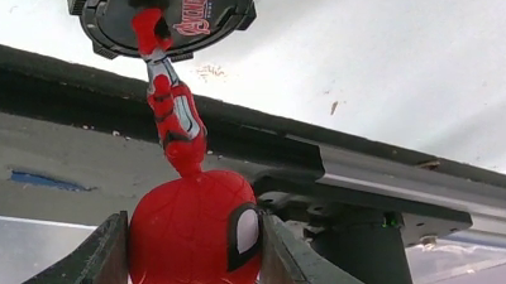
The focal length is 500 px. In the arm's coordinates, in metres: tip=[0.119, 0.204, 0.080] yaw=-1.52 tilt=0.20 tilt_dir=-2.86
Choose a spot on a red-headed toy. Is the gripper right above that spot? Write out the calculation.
Red-headed toy: at (195, 229)
Going straight down, the gripper lands at: (195, 219)
Error right in the picture ≈ 0.001 m
Error up in the picture ≈ 0.017 m (measured parallel to the ground, though from here the point appears below the landing spot)
Picture right, in the arm's axes = (cos(yaw), sin(yaw)) = (cos(-1.52), sin(-1.52)) = (0.051, -0.999)
Picture up, in the arm's axes = (-sin(yaw), cos(yaw)) = (0.999, 0.051)
Move = error right * picture right + error up * picture up = 0.001 * (0.051, -0.999) + 0.017 * (0.999, 0.051) = (0.017, 0.000) m
Target = tip + move = (0.119, 0.204) + (0.017, 0.000) = (0.136, 0.204) m
Distance to move = sqrt(0.017^2 + 0.000^2) = 0.017 m
Lined up (within 0.02 m)? 0.017 < 0.02, so yes
